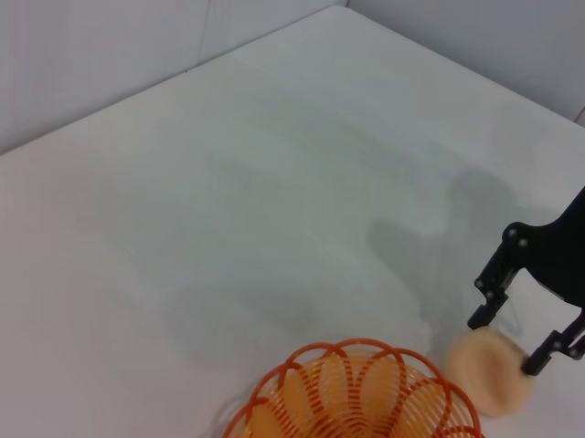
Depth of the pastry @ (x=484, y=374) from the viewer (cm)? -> 37.5
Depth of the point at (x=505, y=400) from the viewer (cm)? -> 37.1
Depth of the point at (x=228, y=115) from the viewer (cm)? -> 54.8
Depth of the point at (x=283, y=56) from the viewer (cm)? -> 67.1
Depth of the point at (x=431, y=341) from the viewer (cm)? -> 41.1
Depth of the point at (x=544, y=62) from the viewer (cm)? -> 76.2
